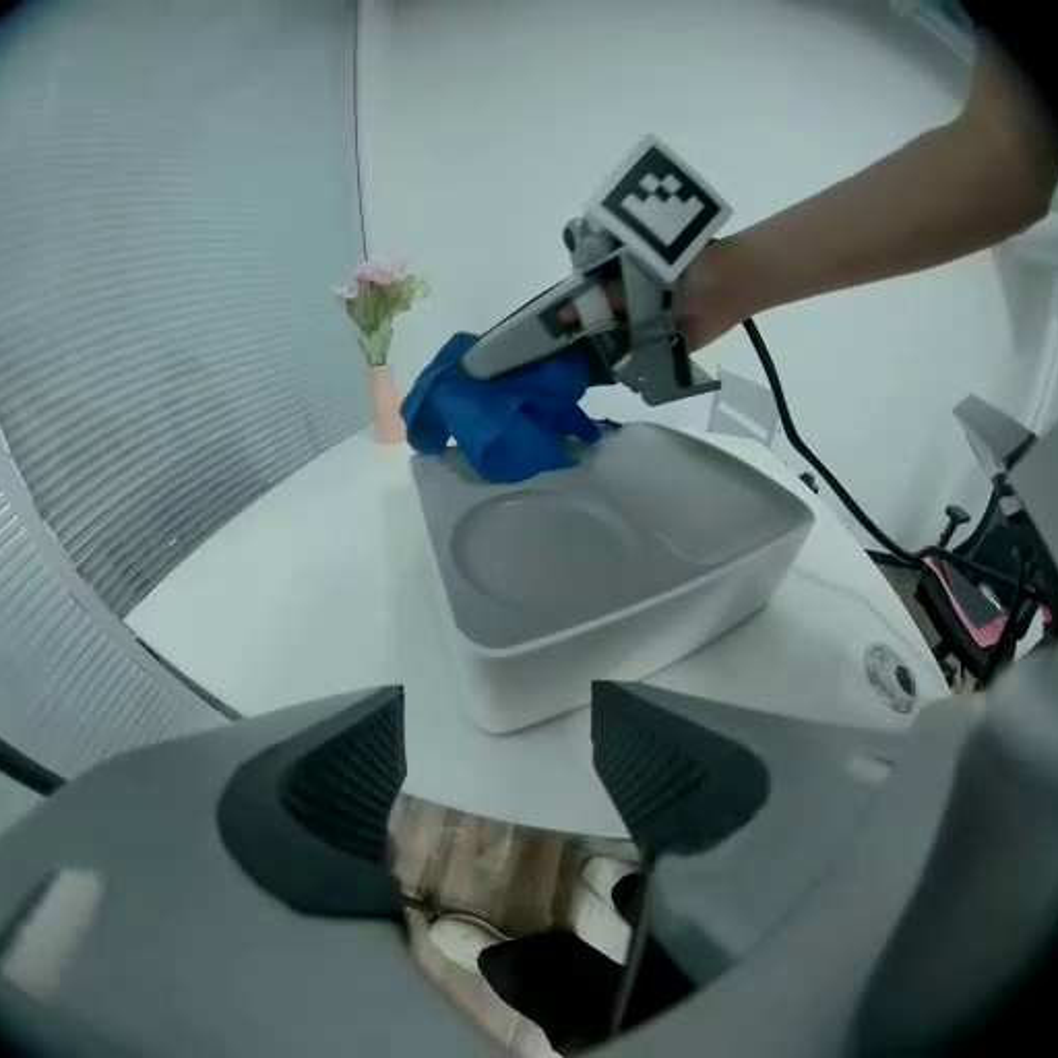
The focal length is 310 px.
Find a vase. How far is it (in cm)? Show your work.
Pixel: (391, 430)
Edge pixels: (383, 366), (390, 443)
Span in pixels = √((390 − 383)² + (443 − 366)²) = 77 px
Real span ≈ 12.5 cm
Depth = focal length × real span / span in pixels = 310 × 12.5 / 77 = 50.3 cm
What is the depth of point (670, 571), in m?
0.13
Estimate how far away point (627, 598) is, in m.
0.12
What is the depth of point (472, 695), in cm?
13.4
